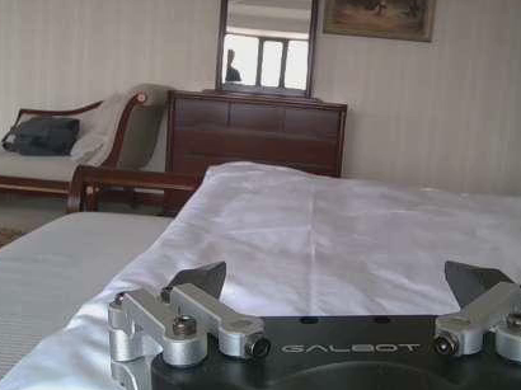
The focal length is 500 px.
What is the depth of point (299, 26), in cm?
362.8
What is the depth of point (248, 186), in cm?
148.4
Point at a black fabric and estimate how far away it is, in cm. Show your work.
Pixel: (40, 135)
Edges: (5, 136), (76, 136)
Size in pixels = 76 - 5 = 71 px
True size ~ 48.0 cm
Distance = focal length * true size / size in pixels = 500 * 48.0 / 71 = 338.0 cm
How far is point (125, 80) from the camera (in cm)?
367.9
